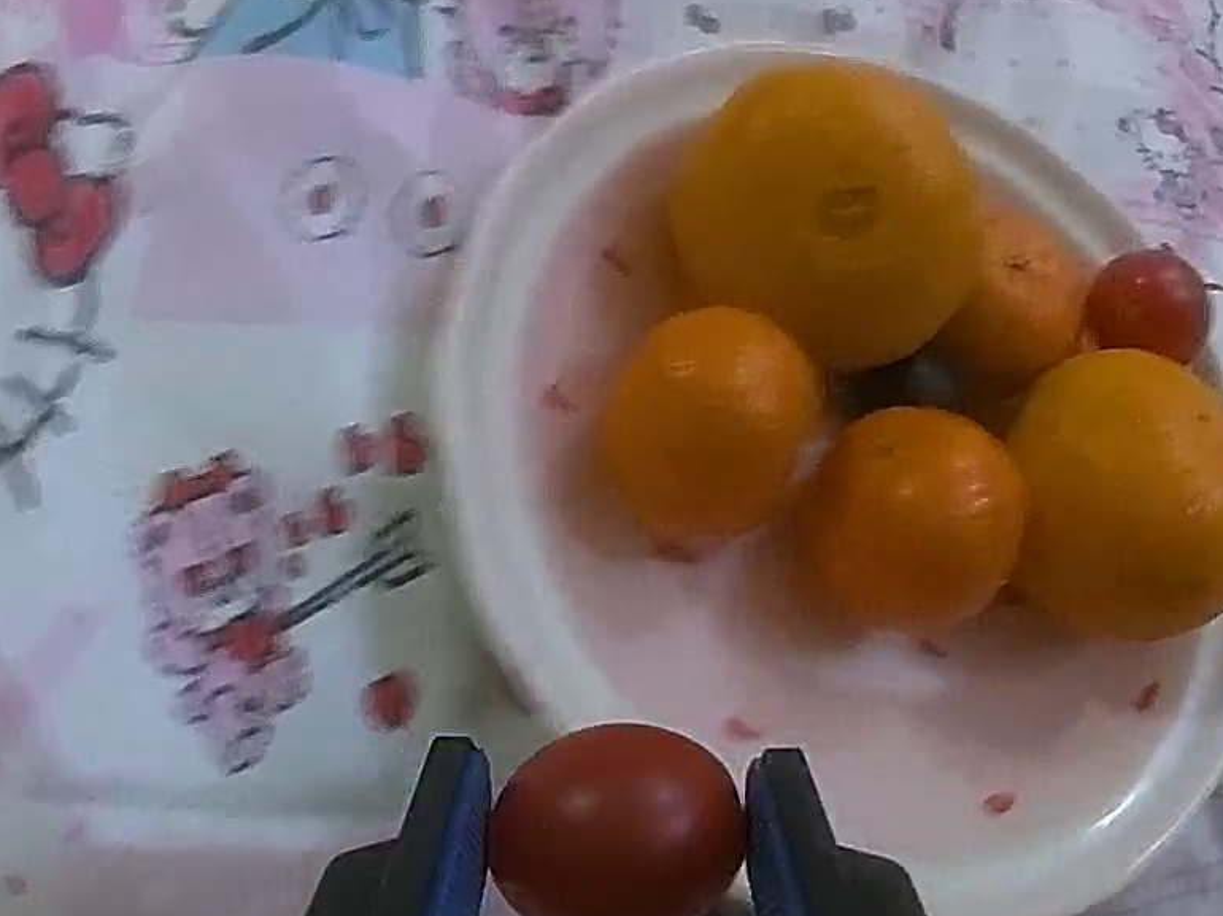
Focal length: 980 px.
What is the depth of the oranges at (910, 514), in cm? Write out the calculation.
True size ~ 4.2 cm
Edge pixels: (897, 632), (923, 408)
Size in pixels = sqrt((923 - 897)**2 + (632 - 408)**2) = 226 px
Distance = focal length * true size / size in pixels = 980 * 4.2 / 226 = 18.2 cm
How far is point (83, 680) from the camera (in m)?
0.144
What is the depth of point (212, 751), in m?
0.153
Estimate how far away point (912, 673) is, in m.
0.195
